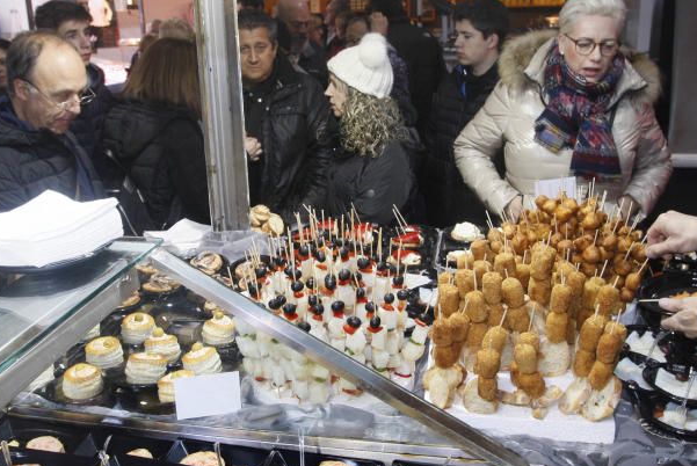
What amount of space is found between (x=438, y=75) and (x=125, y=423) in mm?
5313

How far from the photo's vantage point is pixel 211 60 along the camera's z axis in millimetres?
2863

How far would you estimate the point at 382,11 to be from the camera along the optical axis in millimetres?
7013

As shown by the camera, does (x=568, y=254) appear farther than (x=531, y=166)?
No

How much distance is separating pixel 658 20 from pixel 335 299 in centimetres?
436

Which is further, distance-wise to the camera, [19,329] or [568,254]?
[568,254]

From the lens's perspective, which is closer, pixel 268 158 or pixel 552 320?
pixel 552 320

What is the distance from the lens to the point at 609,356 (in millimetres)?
2186

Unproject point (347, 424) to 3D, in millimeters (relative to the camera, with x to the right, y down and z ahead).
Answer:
(-5, 574, 2088)

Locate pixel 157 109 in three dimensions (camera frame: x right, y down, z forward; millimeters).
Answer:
(-1096, -705, 3937)

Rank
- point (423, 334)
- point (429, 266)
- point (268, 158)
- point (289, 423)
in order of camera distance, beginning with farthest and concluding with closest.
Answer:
point (268, 158) > point (429, 266) > point (423, 334) > point (289, 423)

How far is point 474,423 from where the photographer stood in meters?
2.21

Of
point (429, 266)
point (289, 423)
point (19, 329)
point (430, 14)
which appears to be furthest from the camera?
point (430, 14)

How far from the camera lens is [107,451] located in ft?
6.74

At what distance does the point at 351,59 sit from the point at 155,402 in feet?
7.37

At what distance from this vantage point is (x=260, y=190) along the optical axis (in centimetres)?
430

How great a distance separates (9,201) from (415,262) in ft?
5.85

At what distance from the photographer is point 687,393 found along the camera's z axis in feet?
7.12

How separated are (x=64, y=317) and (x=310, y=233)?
1.96 metres

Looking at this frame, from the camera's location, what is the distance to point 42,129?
9.50 ft

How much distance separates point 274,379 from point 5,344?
1113 mm

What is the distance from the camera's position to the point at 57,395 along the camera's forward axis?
227cm

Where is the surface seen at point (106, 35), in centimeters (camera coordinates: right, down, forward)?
(-302, -246, 853)
